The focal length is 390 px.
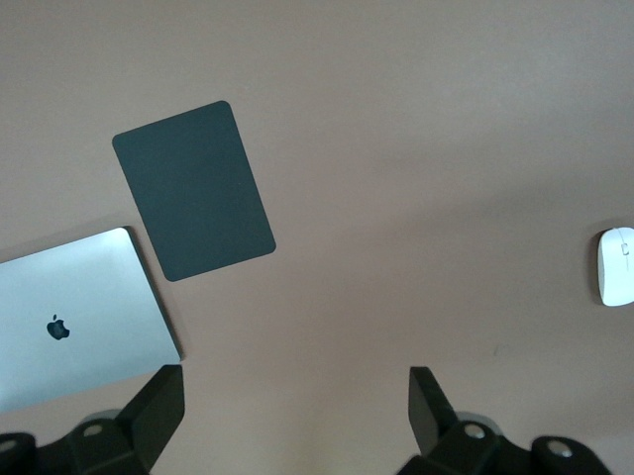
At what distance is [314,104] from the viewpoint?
48.9 cm

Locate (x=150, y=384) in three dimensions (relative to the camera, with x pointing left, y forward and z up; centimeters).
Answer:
(5.9, 13.2, -4.9)

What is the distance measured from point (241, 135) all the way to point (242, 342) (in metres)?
0.292

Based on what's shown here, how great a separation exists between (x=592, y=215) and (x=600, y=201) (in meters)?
0.021

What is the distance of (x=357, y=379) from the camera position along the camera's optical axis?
1.873 feet

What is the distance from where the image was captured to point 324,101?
488 millimetres

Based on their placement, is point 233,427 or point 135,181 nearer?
point 135,181

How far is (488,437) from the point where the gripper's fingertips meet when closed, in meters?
0.084

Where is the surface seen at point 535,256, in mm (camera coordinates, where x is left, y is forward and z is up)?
(-301, 533, -21)

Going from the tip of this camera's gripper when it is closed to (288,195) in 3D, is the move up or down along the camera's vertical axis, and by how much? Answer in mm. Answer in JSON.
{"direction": "up", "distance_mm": 124}

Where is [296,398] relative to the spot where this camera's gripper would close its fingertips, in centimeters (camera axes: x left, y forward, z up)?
(2.5, 41.3, -17.4)

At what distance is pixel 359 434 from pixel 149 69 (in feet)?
1.953

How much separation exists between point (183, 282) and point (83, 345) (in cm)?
17.6

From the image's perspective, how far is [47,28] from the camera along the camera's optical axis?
1.536 ft

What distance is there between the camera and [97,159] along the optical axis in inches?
19.72

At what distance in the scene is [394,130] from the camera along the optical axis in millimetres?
496

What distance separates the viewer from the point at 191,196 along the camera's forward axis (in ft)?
1.677

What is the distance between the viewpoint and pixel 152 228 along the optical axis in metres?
0.520

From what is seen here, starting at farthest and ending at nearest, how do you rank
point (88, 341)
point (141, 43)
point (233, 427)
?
point (233, 427) > point (88, 341) > point (141, 43)

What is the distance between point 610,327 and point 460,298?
23.0cm

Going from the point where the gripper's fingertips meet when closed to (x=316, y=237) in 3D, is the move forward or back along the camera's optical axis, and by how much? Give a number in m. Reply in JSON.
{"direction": "forward", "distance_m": 0.361}

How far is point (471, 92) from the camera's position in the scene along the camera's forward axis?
48.7cm

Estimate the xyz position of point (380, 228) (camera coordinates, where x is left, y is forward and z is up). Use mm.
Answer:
(-83, 523, 19)

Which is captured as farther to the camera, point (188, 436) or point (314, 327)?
point (188, 436)

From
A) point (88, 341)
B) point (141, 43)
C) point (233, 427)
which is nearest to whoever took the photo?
point (141, 43)

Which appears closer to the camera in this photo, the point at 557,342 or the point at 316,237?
the point at 316,237

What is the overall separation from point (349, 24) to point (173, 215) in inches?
13.08
